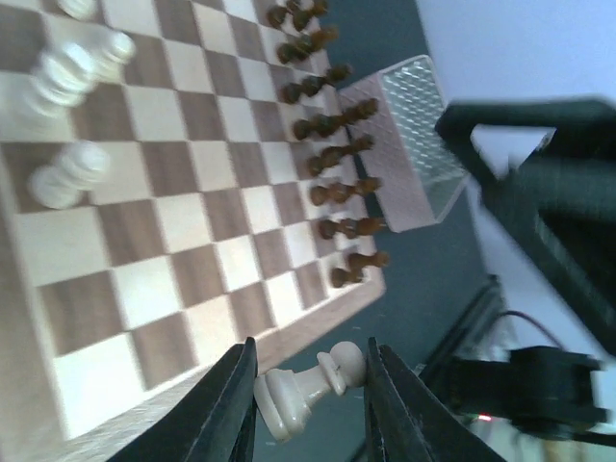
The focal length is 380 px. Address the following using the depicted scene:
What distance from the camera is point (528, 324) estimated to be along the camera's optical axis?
27.67 inches

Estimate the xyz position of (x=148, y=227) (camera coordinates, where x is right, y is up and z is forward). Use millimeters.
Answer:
(-82, 3, 193)

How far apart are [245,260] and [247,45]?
155 millimetres

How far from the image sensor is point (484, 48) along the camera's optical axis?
64.1cm

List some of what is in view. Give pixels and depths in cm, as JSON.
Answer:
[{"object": "cream pawn", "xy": [310, 383], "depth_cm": 8.9}]

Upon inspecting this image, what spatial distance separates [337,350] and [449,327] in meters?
0.466

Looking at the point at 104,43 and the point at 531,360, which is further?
the point at 531,360

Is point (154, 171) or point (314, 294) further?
point (314, 294)

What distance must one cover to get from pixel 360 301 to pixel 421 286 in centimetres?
17.2

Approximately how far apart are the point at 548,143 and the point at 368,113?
0.479 feet

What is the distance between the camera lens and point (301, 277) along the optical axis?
27.1 cm

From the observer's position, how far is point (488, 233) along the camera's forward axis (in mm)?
704

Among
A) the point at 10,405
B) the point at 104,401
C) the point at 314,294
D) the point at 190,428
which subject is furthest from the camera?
the point at 314,294

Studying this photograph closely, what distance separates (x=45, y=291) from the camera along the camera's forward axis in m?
0.155

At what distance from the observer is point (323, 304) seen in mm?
284

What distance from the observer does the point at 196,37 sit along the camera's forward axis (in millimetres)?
235

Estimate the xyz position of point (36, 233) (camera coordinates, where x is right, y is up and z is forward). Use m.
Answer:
(-0.114, 0.000, 0.156)

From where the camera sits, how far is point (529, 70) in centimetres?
61.0
